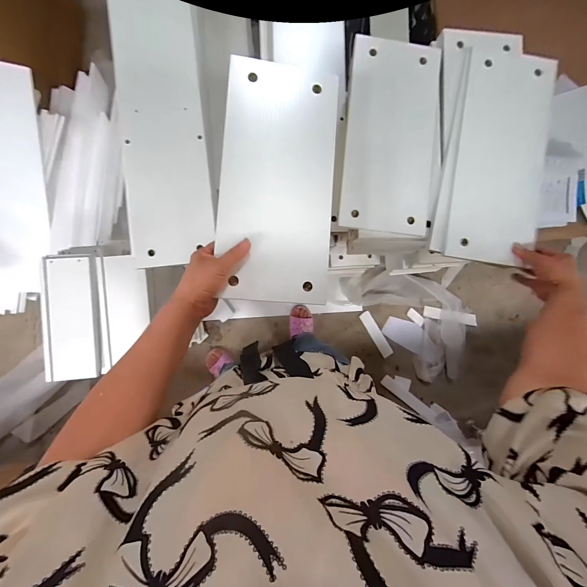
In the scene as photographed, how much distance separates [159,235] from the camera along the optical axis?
59.5cm

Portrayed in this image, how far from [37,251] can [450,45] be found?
131.9cm

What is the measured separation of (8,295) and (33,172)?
17.30 inches

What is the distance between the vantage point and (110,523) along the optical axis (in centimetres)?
17.9

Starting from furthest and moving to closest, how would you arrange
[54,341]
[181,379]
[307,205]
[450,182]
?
1. [181,379]
2. [54,341]
3. [450,182]
4. [307,205]

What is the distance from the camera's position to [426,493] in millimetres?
184

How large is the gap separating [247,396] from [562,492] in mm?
227

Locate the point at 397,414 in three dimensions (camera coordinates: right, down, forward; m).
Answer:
(0.090, 0.105, 0.254)

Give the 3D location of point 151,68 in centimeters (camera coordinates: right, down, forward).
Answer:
(-29.1, -46.2, 59.9)

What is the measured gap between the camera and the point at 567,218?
1.24 metres

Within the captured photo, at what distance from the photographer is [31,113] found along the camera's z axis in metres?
0.90

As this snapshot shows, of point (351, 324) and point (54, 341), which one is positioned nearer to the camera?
point (54, 341)

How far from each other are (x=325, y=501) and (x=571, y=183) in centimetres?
164.1

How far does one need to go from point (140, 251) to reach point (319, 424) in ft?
1.72

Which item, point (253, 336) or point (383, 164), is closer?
point (383, 164)

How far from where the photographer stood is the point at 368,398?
0.852 ft

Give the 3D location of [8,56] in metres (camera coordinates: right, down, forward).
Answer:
(-0.950, -0.791, 0.975)

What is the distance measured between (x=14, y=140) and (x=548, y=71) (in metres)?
1.40

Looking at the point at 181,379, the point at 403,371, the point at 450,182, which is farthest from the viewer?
the point at 403,371

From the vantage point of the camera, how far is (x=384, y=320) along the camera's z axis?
135.0cm

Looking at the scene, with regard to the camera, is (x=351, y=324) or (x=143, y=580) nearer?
(x=143, y=580)

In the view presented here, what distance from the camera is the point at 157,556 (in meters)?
0.14

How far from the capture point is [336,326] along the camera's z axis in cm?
131.9
